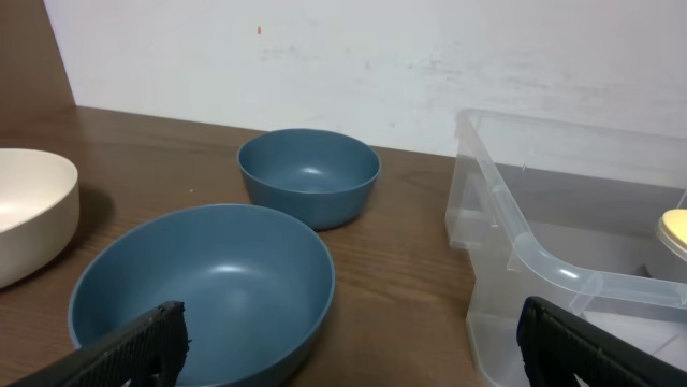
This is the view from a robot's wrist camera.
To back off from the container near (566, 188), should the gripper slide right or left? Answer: Left
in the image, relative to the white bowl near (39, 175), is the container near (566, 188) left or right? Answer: Right
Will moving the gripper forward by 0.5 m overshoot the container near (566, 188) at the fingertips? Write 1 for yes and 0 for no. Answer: 1
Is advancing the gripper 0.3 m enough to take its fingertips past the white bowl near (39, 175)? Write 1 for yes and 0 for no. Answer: 1
